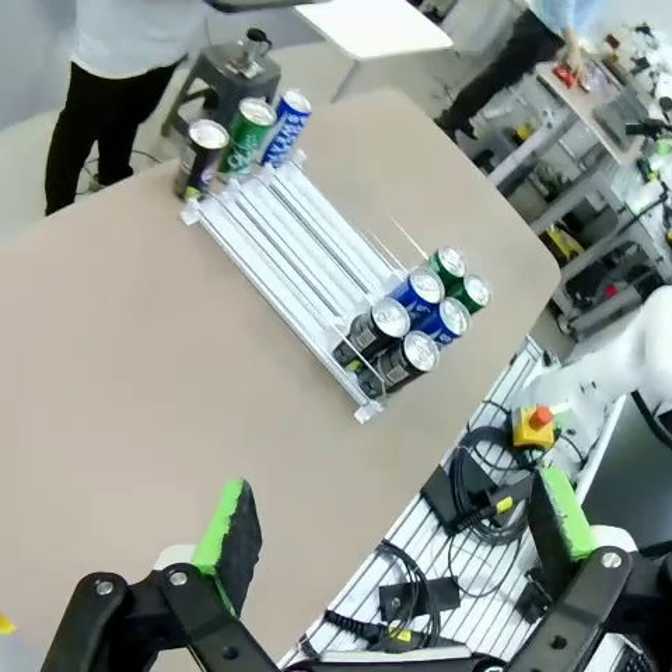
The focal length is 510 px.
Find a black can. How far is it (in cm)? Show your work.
Location: (410, 357)
Edge pixels: (386, 350), (410, 381)
Apparent size = √((410 - 386)² + (381 - 350)²) = 39 px
True size ≈ 4.8 cm
Depth = focal length · true size / apparent size = 510 · 4.8 / 39 = 62.8 cm
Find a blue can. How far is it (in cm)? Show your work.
Location: (420, 293)
Edge pixels: (404, 305), (438, 278)
Apparent size = √((438 - 404)² + (305 - 278)²) = 43 px
True size ≈ 5.7 cm
Depth = focal length · true size / apparent size = 510 · 5.7 / 43 = 67.6 cm
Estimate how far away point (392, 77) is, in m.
2.884
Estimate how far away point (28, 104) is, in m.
1.573
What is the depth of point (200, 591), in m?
0.098
